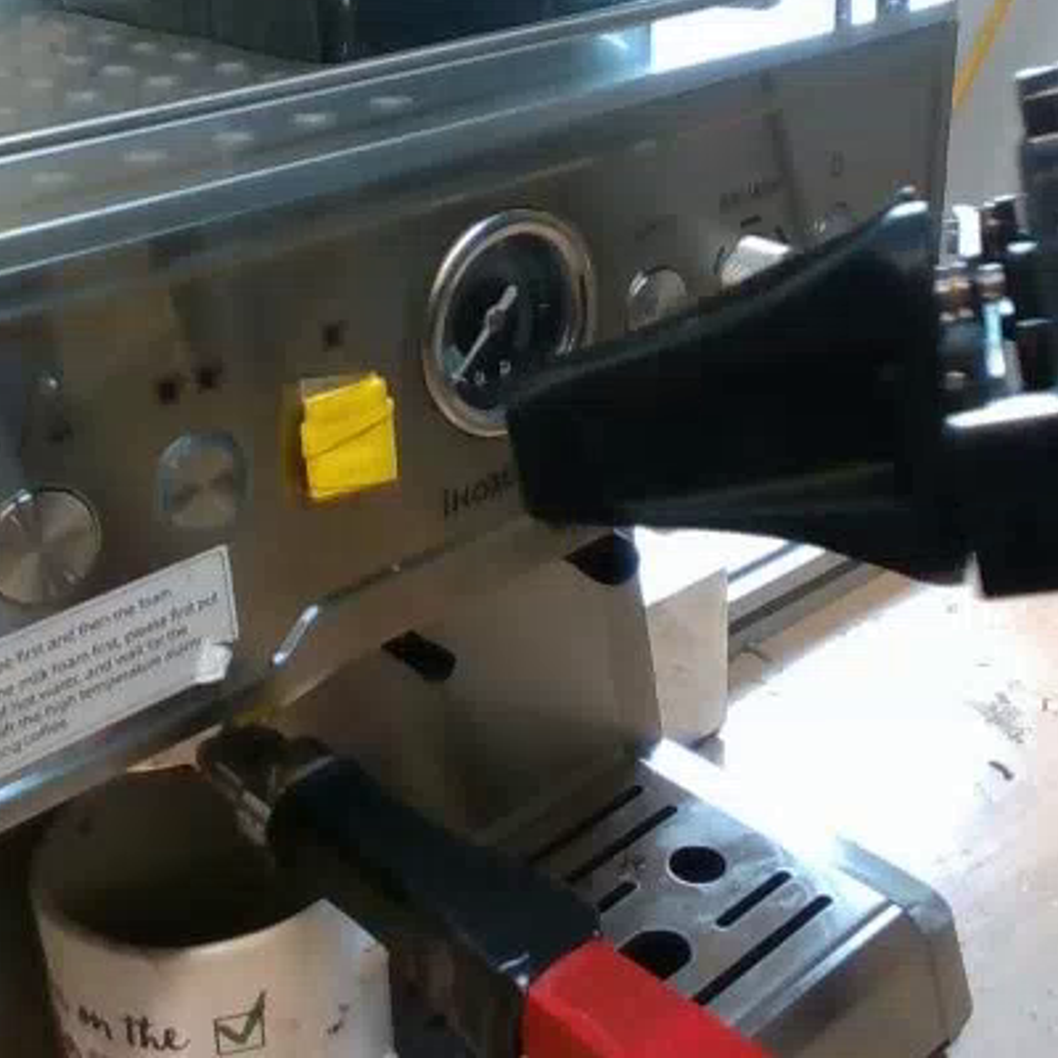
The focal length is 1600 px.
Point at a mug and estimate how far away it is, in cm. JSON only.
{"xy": [183, 966], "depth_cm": 34.5}
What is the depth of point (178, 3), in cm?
38.5
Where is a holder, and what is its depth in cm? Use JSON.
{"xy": [395, 850], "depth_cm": 29.9}
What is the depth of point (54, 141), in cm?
25.7
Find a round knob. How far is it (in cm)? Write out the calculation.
Location: (43, 543)
Edge pixels: (13, 603), (69, 489)
Apparent span = √((69 − 13)² + (603 − 489)²) = 127 px
Real span ≈ 2.0 cm
Depth = focal length × real span / apparent span = 1600 × 2.0 / 127 = 25.2 cm
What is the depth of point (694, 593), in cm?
63.2
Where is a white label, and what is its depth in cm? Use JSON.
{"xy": [40, 675], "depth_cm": 26.1}
